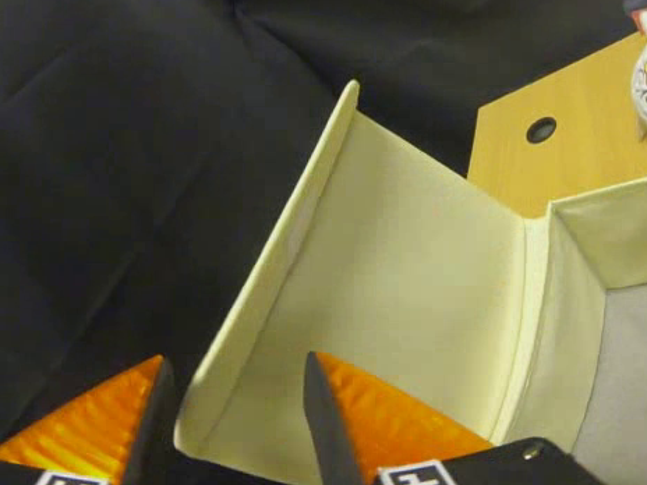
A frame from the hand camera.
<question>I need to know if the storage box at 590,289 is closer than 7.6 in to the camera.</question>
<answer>Nope</answer>
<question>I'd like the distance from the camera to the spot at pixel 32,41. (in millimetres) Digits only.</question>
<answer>569</answer>
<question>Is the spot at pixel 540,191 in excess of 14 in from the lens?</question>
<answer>Yep</answer>
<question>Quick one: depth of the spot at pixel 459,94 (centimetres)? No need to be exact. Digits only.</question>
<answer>88</answer>
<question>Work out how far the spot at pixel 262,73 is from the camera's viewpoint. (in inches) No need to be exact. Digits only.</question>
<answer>34</answer>
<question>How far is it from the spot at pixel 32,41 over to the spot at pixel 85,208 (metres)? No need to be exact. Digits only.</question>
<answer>0.35</answer>
